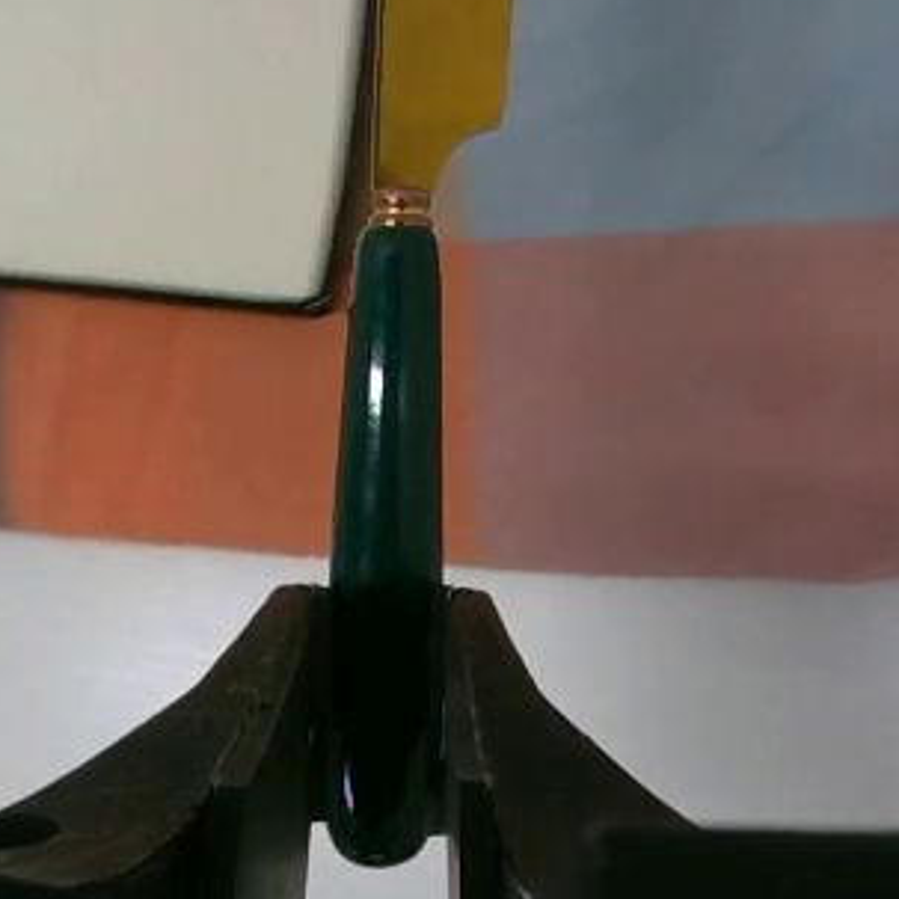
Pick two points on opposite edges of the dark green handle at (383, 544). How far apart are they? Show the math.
Real size: about 1.3 cm
Edge pixels: (334, 543), (441, 547)
Size in the image = sqrt((441 - 334)^2 + (547 - 543)^2) = 107 px
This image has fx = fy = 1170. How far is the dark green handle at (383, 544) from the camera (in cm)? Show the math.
Distance from the camera = focal length * real size / size in the image = 1170 * 1.3 / 107 = 14.2 cm
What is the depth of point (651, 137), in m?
0.211
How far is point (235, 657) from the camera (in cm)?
11.6
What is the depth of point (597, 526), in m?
0.231
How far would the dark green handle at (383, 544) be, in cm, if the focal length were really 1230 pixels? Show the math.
Distance from the camera = focal length * real size / size in the image = 1230 * 1.3 / 107 = 14.9 cm
